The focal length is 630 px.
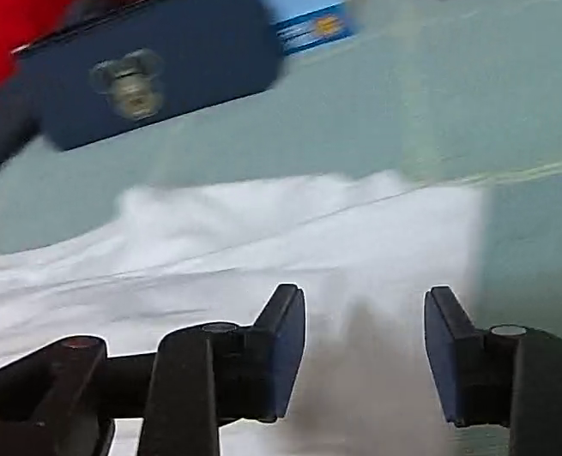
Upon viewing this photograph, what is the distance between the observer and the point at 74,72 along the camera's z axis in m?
0.415

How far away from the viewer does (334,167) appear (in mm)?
305

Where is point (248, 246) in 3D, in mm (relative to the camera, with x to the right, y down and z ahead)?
(-14, 8, 270)

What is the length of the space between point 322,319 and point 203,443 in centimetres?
15.5

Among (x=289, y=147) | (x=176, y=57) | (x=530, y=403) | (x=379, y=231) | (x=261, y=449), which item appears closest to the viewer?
(x=530, y=403)

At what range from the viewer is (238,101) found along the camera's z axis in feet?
1.303

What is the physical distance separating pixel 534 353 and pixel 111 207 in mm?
317

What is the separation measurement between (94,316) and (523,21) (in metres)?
0.277

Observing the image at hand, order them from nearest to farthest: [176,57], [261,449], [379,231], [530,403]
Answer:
[530,403]
[261,449]
[379,231]
[176,57]

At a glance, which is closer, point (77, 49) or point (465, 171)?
point (465, 171)

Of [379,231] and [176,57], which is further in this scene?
[176,57]

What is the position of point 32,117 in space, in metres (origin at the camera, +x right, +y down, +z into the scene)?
(-0.201, -0.084, 0.482)

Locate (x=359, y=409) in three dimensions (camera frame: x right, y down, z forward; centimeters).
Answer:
(2.4, 5.8, 19.6)

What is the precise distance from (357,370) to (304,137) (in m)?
0.159

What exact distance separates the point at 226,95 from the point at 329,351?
230 millimetres

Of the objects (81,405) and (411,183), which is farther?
(411,183)

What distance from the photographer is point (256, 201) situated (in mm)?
289

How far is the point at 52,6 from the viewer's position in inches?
20.95

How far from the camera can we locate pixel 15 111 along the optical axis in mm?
480

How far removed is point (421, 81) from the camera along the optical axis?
32.7 cm

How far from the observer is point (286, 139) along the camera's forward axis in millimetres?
342

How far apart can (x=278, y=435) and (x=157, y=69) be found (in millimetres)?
272

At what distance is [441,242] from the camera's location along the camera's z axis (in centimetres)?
22.8
